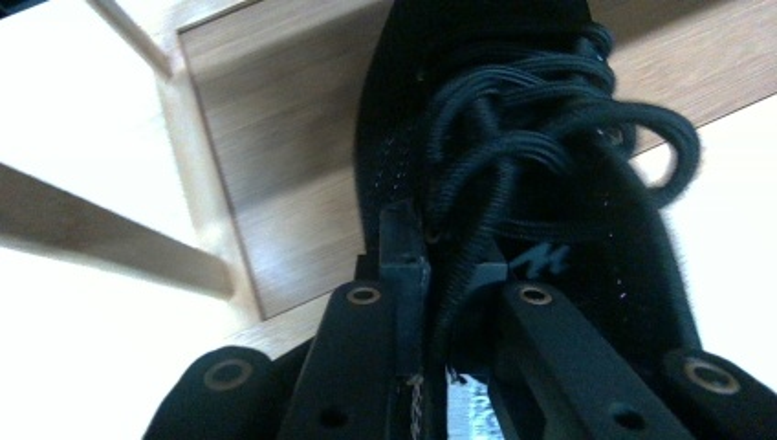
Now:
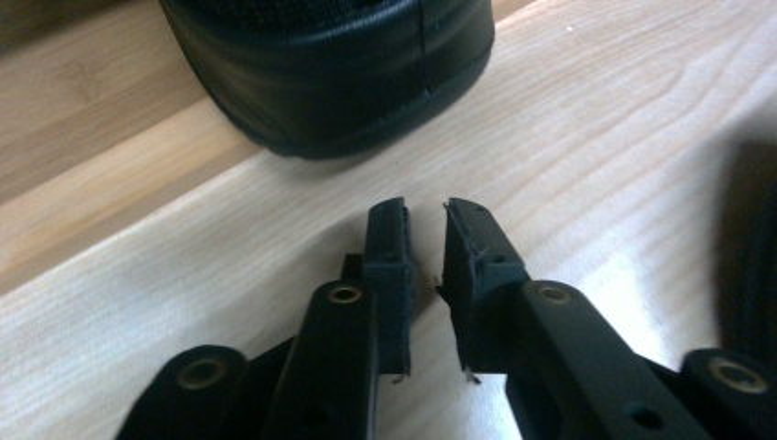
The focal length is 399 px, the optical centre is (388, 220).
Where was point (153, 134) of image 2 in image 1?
hidden
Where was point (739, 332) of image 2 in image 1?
out of view
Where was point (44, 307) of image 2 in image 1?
hidden
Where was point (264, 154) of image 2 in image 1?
hidden
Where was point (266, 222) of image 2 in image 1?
hidden
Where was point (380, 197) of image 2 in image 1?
hidden
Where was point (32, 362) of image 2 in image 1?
hidden
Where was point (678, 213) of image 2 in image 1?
out of view
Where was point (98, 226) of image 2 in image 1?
hidden
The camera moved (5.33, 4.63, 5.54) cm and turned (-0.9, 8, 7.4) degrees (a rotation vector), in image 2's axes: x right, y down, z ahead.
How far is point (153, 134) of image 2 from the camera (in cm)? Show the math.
Same point in image 1: hidden, so can't triangulate
Estimated depth ≈ 12.6 cm
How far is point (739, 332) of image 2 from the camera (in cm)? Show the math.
Same point in image 1: out of view, so can't triangulate
Estimated depth ≈ 11.3 cm
